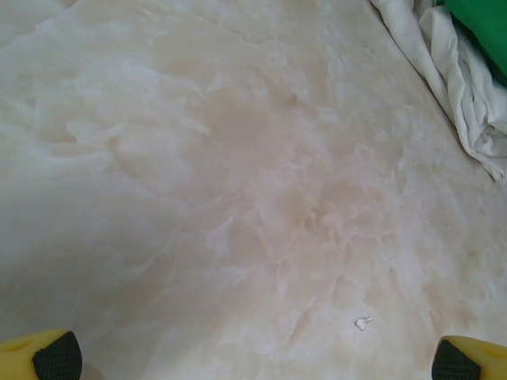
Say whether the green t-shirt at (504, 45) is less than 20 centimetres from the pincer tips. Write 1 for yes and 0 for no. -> 0
